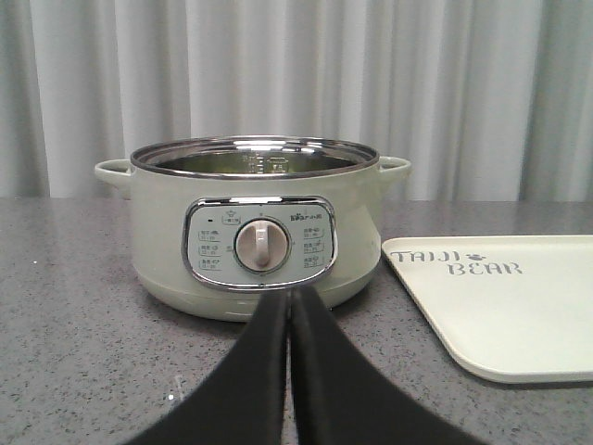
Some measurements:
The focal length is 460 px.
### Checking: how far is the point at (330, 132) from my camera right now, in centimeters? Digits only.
82.0

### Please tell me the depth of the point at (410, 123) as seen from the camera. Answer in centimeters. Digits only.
80.0

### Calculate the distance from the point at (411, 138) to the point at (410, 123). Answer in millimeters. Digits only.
26

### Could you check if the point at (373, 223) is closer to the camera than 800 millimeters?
yes

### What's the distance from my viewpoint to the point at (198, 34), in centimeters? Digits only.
74.5

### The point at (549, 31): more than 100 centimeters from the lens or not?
no

